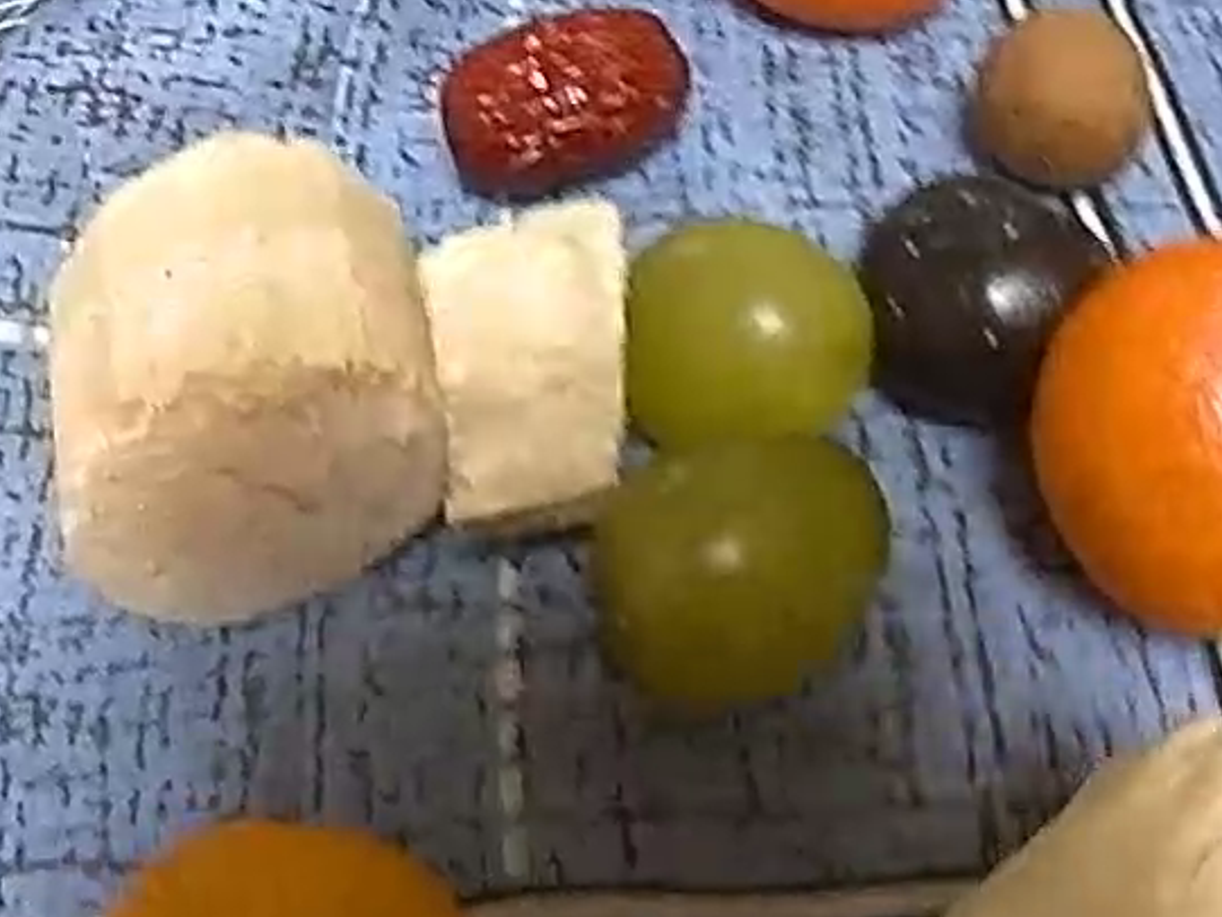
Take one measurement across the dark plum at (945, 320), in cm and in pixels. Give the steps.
Physical size ≈ 2.6 cm
Endpoints: (900, 405), (1020, 183)
Size in pixels = √((1020 − 900)² + (405 − 183)²) = 252 px
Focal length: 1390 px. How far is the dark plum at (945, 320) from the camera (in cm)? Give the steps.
Depth = focal length × physical size / size in pixels = 1390 × 2.6 / 252 = 14.3 cm
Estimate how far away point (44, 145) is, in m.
0.144
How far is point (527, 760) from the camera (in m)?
0.122
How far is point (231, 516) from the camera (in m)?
0.117
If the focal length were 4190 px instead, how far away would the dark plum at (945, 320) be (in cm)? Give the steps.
Depth = focal length × physical size / size in pixels = 4190 × 2.6 / 252 = 43.2 cm
